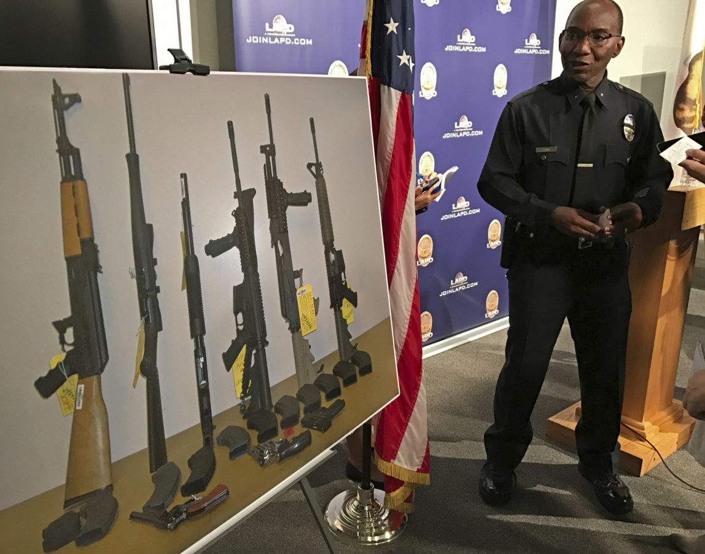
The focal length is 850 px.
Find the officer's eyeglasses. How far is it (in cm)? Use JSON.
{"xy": [591, 37], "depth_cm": 236.5}
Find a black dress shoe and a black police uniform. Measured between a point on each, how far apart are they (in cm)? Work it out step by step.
Black dress shoe: pixel (610, 491), depth ≈ 261.3 cm
Black police uniform: pixel (562, 258), depth ≈ 247.1 cm
Gap across the image ≈ 73.9 cm
Depth gap = 261.3 - 247.1 = 14.2 cm
Straight-line distance = √(gap across the image² + depth gap²) = √(73.9² + 14.2²) = 75.3 cm
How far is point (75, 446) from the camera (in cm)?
143.7
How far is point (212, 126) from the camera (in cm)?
162.1
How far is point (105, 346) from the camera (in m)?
1.47
